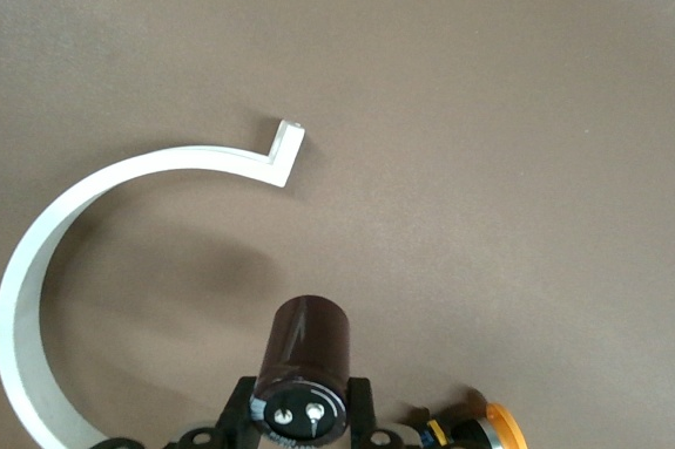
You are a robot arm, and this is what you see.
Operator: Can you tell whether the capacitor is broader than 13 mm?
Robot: yes
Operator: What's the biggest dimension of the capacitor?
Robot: 54 mm
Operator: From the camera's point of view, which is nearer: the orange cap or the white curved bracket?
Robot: the white curved bracket
